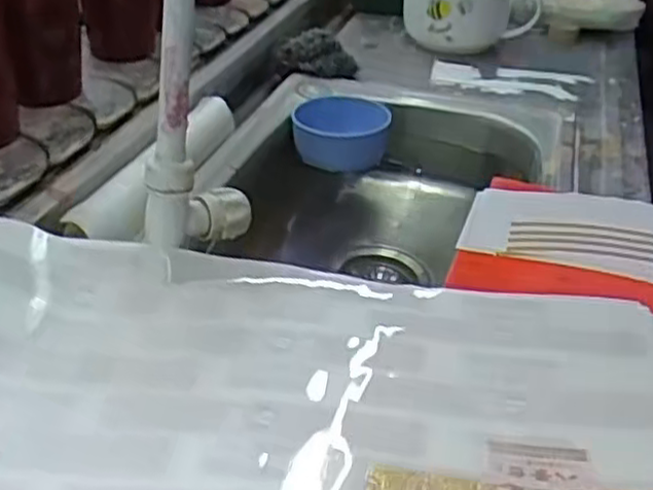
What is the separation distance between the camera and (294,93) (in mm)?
871

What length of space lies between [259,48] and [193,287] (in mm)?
403

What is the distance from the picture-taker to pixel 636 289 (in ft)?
1.887

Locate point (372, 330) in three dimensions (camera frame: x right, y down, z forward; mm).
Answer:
(32, 59, 520)

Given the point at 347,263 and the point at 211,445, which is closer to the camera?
the point at 211,445

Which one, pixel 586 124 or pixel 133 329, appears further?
pixel 586 124

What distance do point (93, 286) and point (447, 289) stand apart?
0.254m

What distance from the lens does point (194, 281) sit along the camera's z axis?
555mm

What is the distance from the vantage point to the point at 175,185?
1.735ft

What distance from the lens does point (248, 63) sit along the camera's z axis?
869mm

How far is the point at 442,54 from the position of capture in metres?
1.045

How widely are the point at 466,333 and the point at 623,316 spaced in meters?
0.123

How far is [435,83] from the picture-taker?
938 millimetres

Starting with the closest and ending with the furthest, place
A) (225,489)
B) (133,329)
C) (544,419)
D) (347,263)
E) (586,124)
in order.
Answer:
(225,489), (544,419), (133,329), (347,263), (586,124)

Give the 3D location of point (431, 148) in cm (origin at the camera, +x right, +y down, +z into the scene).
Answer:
(12.8, -11.7, 91.5)

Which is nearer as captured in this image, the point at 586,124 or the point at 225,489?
the point at 225,489

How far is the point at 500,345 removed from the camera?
505mm

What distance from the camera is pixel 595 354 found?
50.7 centimetres

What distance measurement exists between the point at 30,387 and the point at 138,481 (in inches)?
3.94

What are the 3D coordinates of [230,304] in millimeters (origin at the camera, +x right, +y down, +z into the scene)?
(-68, 42, 538)

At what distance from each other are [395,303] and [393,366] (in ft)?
0.203

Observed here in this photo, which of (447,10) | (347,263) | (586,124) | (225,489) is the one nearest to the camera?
(225,489)

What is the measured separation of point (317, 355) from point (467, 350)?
0.100m
